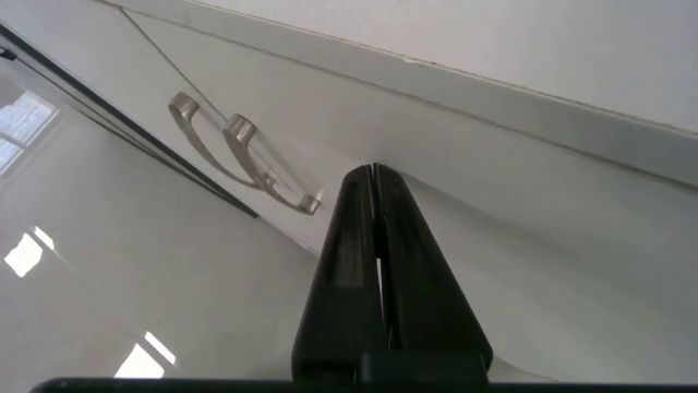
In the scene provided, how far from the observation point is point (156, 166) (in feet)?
3.89

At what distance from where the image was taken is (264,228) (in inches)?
38.89

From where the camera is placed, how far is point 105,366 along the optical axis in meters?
0.99

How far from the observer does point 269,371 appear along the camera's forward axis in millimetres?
859

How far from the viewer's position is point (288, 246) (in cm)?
95.1
